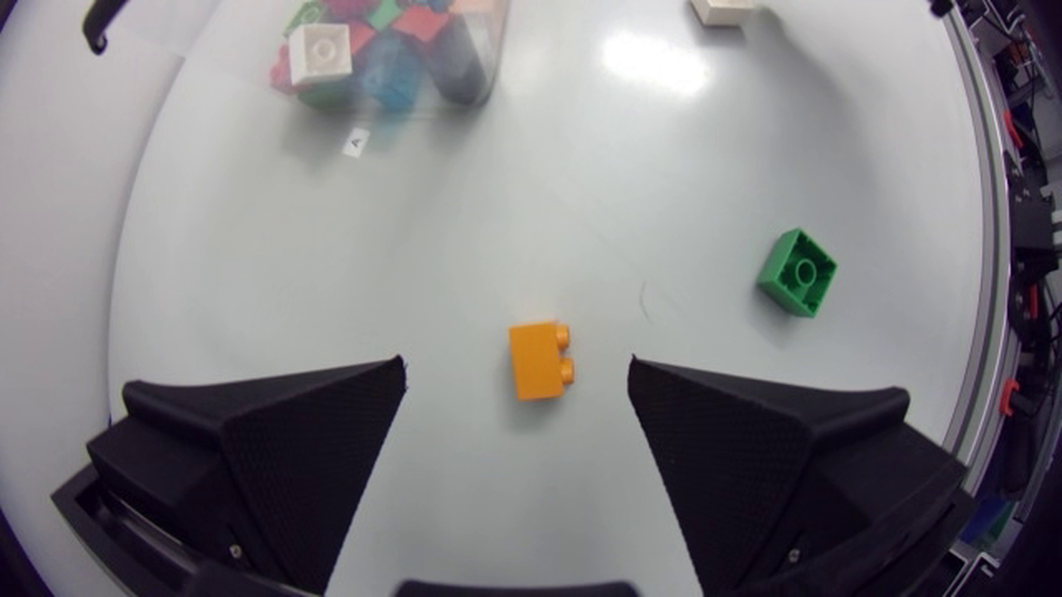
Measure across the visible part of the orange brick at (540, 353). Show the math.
Physical span ≈ 3.2 cm
Endpoints: (537, 322), (546, 398)
Span in the image = √((546 − 537)² + (398 − 322)²) = 77 px
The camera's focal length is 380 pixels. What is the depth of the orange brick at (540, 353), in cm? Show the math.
Distance from the camera = focal length × physical span ÷ span in the image = 380 × 3.2 ÷ 77 = 15.8 cm
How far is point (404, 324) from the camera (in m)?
0.196
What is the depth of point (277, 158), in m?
0.222
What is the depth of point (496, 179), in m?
0.193
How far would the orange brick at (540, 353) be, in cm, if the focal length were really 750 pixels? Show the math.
Distance from the camera = focal length × physical span ÷ span in the image = 750 × 3.2 ÷ 77 = 31.2 cm
